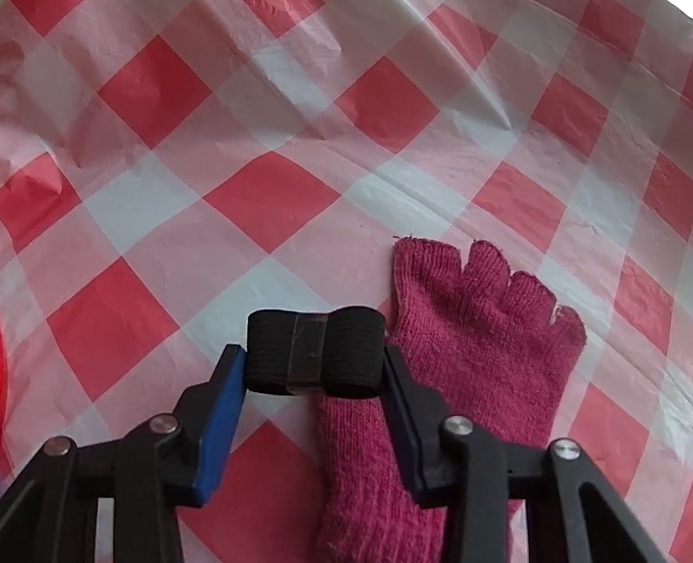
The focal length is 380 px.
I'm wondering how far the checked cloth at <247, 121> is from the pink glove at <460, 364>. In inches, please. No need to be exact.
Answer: The distance is about 7 inches.
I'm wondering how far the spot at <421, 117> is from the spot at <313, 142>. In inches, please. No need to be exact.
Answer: The distance is about 3 inches.
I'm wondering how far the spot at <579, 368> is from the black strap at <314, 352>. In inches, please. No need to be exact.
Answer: The distance is about 6 inches.
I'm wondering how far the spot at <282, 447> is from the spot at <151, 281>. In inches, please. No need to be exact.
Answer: The distance is about 4 inches.
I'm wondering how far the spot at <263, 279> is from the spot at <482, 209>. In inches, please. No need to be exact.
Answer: The distance is about 5 inches.
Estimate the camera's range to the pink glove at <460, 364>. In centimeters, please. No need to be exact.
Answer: Depth: 15 centimeters.
